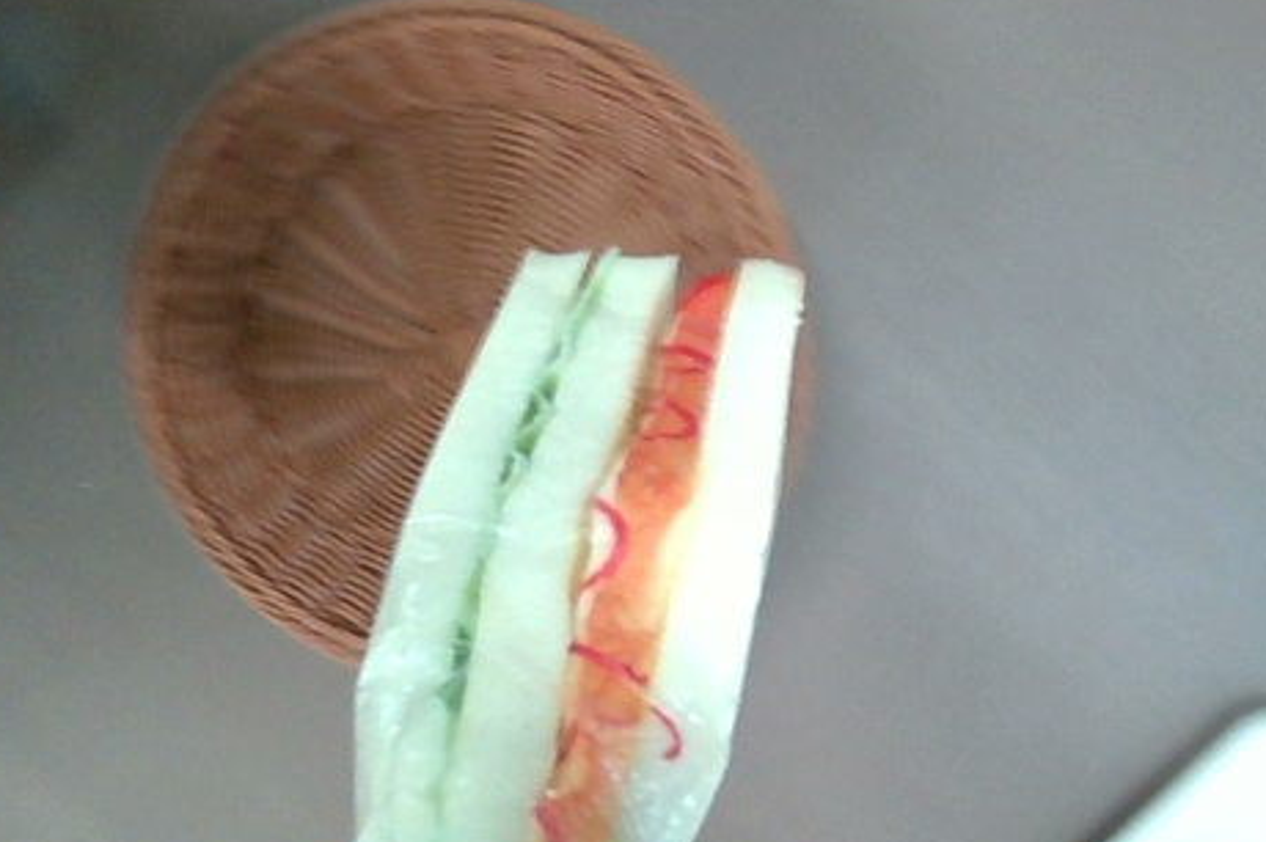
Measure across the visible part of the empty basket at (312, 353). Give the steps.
Real span ≈ 27.6 cm
Edge pixels: (166, 483), (641, 52)
Span in pixels = √((641 - 166)² + (483 - 52)²) = 641 px
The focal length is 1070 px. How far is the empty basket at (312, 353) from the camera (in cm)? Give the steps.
Distance = focal length · real span / span in pixels = 1070 · 27.6 / 641 = 46.1 cm
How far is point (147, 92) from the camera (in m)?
0.48
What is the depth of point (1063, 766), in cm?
53.1
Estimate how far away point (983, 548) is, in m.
0.51
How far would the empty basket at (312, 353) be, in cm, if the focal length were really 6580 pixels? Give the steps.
Distance = focal length · real span / span in pixels = 6580 · 27.6 / 641 = 283.3 cm
